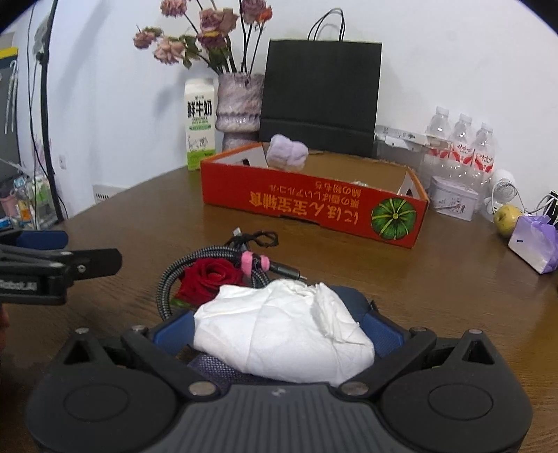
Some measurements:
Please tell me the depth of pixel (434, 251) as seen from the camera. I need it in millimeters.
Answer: about 317 millimeters
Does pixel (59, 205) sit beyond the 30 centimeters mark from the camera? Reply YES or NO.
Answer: YES
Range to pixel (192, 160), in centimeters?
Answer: about 57.7 centimeters
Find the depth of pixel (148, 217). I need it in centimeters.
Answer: about 35.5 centimeters
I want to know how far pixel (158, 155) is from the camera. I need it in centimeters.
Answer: about 80.7 centimeters
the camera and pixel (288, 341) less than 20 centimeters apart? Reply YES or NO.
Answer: YES
